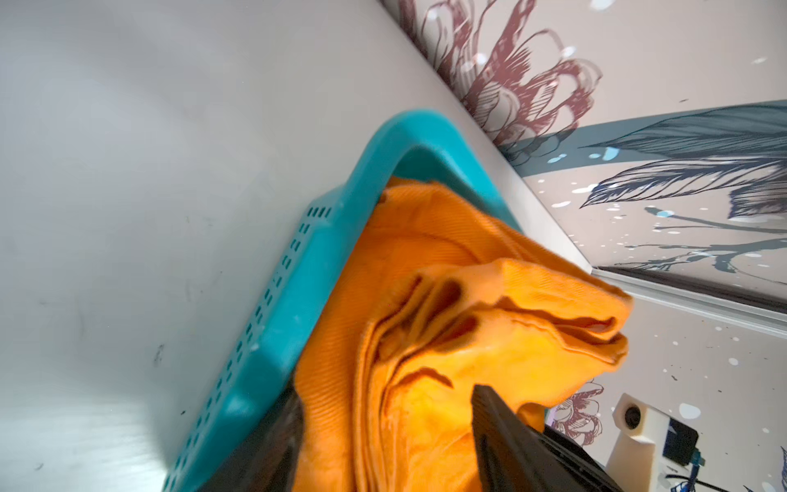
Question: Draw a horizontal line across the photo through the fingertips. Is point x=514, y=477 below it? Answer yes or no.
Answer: Yes.

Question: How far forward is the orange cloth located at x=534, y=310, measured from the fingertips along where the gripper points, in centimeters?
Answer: About 5.5 centimeters, forward only.

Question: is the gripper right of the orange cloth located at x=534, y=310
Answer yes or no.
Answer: No.

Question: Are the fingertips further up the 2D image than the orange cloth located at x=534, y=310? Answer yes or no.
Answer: No.

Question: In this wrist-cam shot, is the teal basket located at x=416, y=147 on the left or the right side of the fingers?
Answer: Hmm, right.

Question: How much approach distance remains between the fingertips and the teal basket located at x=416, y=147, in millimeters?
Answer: Around 61 millimeters forward.

